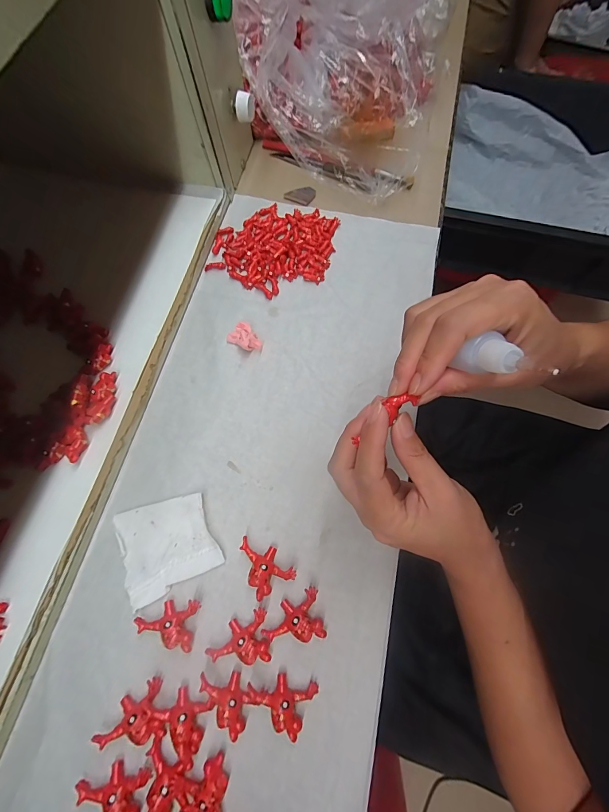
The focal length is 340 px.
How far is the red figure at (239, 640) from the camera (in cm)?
25.7
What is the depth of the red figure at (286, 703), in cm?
24.3
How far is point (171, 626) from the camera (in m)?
0.256
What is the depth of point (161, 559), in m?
0.279
